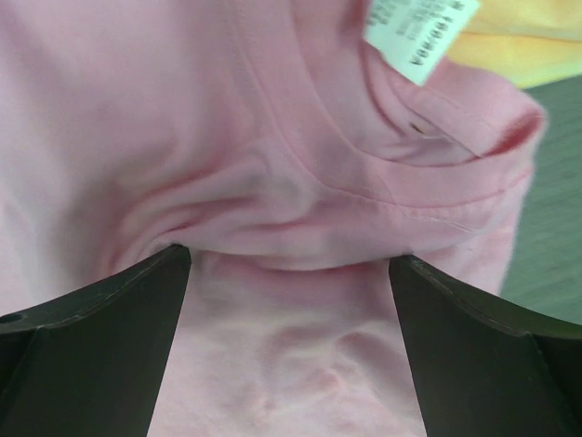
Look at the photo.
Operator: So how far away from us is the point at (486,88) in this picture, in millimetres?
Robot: Approximately 129mm.
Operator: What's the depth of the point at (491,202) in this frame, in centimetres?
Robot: Approximately 13.8cm.
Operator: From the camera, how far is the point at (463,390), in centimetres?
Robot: Approximately 8.7cm.
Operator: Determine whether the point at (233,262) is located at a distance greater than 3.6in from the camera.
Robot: Yes.
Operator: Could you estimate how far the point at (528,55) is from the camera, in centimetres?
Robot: Approximately 13.3cm.
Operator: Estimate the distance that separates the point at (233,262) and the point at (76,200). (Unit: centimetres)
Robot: Approximately 6.6cm.
